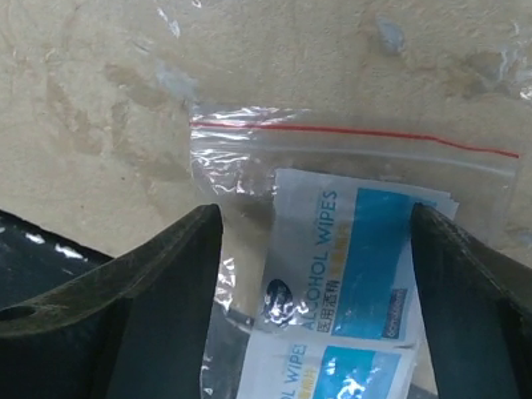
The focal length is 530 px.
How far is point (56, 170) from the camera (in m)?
0.168
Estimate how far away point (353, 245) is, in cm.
14.7
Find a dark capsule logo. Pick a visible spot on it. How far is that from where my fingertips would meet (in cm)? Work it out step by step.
Where the fingertips would meet: at (314, 219), depth ≈ 14.9 cm
Dark capsule logo: at (277, 297), depth ≈ 15.5 cm
Forward = object depth - fingertip depth = 15.5 - 14.9 = 0.6 cm
Right of the fingertips ≈ -1.1 cm
Down from the fingertips ≈ 2.4 cm
Total distance = √(forward² + right² + down²) = √(0.6² + (-1.1)² + 2.4²) = 2.7 cm
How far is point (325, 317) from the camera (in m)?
0.153
